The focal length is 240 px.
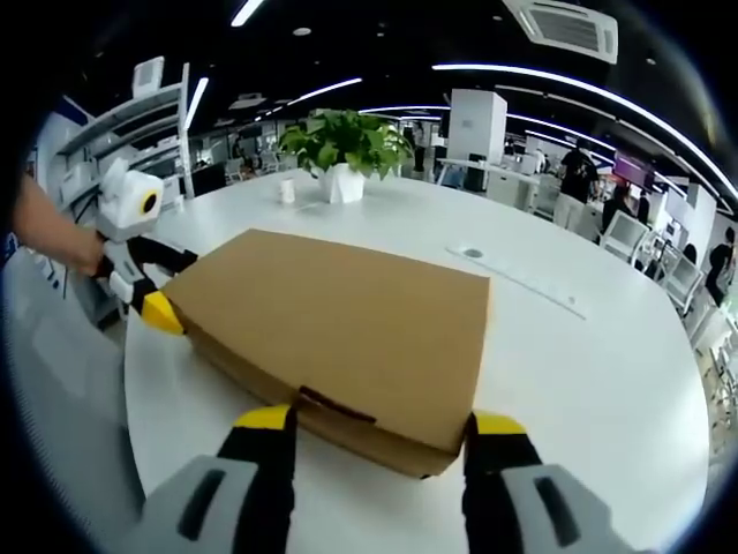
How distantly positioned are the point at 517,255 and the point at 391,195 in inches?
19.66

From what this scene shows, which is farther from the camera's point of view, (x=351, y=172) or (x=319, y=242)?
(x=351, y=172)

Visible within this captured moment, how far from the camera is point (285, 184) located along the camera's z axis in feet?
2.259

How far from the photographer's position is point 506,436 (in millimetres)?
74

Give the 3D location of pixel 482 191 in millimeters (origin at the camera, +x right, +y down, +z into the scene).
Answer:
(1958, -1982, 3998)

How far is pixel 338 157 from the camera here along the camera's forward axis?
0.579 meters

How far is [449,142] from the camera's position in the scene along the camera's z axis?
4.559 m

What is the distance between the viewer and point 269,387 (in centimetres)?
12.0

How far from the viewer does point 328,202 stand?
0.710 m

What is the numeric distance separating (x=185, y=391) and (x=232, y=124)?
23.866ft

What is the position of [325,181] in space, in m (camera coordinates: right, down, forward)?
(-0.159, -0.341, 0.658)

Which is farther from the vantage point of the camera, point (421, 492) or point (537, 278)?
point (537, 278)

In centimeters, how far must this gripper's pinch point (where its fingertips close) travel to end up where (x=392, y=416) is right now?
3.7

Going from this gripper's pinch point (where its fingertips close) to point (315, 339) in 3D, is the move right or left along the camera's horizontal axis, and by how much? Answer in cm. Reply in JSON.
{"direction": "left", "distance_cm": 4.5}

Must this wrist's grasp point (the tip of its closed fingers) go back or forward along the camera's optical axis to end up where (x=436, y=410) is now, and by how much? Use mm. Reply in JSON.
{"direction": "back", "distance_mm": 35}

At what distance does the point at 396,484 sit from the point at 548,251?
597 mm

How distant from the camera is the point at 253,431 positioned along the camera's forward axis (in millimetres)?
76

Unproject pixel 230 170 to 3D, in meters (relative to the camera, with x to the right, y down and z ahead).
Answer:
(-3.233, -2.730, 4.033)

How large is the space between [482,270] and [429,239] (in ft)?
0.463

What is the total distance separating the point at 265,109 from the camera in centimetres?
457.4

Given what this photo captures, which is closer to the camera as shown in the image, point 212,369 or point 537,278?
point 212,369

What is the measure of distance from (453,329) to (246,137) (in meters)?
7.222

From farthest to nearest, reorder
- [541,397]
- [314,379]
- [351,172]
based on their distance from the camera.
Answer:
1. [351,172]
2. [541,397]
3. [314,379]

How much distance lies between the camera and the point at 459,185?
3.947 m

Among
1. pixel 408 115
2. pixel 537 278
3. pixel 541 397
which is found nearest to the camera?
pixel 541 397

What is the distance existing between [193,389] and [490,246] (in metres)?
0.561

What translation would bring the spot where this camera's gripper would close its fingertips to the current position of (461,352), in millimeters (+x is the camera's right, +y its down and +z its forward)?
(31, -26, -9)
